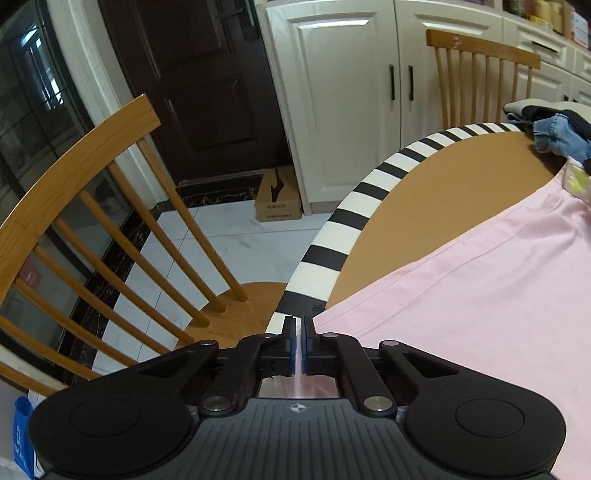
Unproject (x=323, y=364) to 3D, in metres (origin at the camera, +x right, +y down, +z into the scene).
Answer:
(0.010, 0.042, 0.100)

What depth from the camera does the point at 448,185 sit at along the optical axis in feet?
0.85

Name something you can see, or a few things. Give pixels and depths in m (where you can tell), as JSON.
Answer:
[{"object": "wooden chair", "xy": [110, 221]}, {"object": "round counter", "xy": [436, 192], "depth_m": 0.256}, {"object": "pink garment", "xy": [480, 295], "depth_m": 0.170}]

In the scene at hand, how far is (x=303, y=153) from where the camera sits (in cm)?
109.3

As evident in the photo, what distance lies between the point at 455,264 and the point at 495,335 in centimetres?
6.4

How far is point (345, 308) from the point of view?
0.583ft

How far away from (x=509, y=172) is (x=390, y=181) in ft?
0.56

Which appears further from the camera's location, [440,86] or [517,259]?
[440,86]

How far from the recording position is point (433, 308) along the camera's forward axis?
17.2 cm

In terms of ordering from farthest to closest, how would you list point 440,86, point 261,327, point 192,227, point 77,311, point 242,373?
point 77,311, point 440,86, point 261,327, point 192,227, point 242,373

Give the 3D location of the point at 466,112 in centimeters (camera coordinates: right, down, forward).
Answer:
(59.4, -50.7, 74.9)

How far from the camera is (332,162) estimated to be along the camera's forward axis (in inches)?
43.86

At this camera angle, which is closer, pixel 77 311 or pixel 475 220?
pixel 475 220

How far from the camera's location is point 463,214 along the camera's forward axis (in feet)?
0.76

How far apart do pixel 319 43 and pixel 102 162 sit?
78.9 cm

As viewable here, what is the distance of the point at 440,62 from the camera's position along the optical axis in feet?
2.01

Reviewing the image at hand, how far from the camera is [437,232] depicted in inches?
8.81

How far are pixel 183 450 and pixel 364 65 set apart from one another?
103.3 cm
